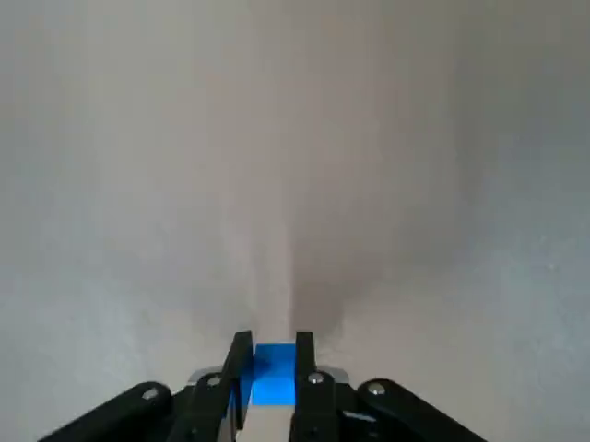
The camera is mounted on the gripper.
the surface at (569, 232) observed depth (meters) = 0.193
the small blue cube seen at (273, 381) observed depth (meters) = 0.140
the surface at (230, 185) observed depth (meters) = 0.196
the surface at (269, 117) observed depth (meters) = 0.194
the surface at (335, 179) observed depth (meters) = 0.195
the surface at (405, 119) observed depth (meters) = 0.191
